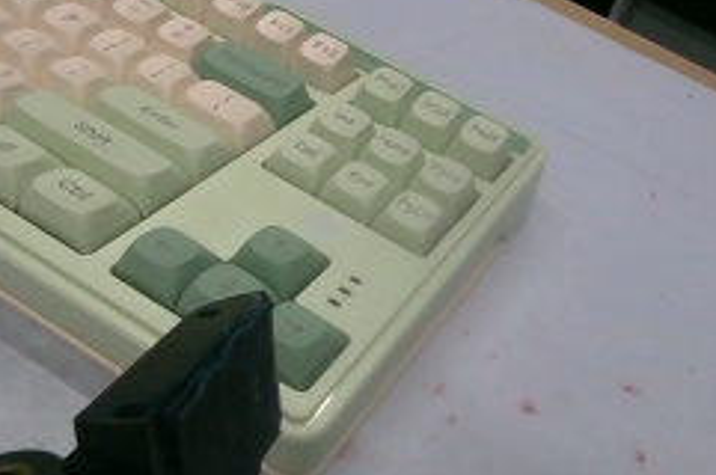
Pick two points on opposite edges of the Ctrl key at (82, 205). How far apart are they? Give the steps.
True span ~ 1.7 cm
Edge pixels: (59, 240), (97, 183)
Span in pixels = sqrt((97 - 59)**2 + (240 - 183)**2) = 69 px
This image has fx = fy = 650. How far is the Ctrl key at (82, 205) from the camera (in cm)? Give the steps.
Depth = focal length * true span / span in pixels = 650 * 1.7 / 69 = 16.0 cm
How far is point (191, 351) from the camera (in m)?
0.079
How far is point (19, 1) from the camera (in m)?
0.206
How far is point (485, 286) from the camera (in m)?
0.226
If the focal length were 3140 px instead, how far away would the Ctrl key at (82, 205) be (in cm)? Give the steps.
Depth = focal length * true span / span in pixels = 3140 * 1.7 / 69 = 77.4 cm
